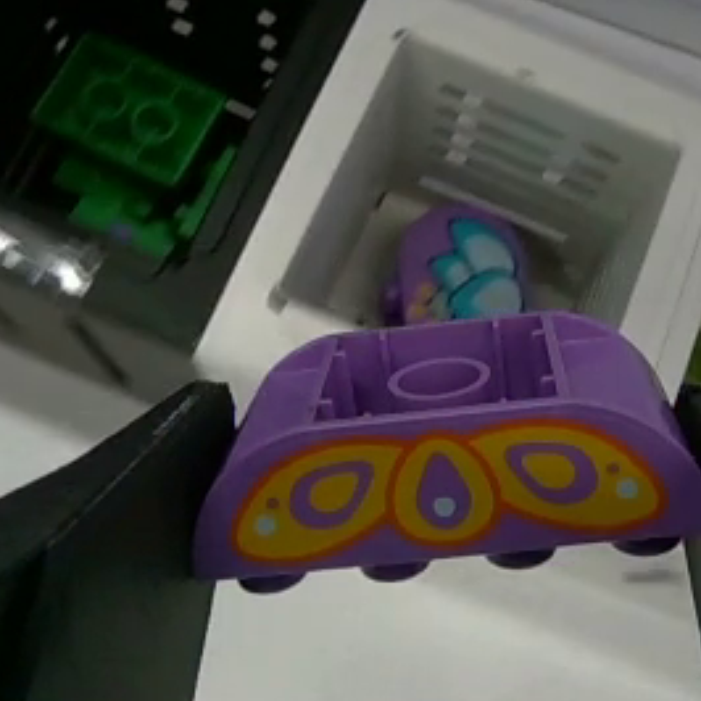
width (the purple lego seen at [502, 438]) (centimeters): 5.4
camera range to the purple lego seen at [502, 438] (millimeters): 121
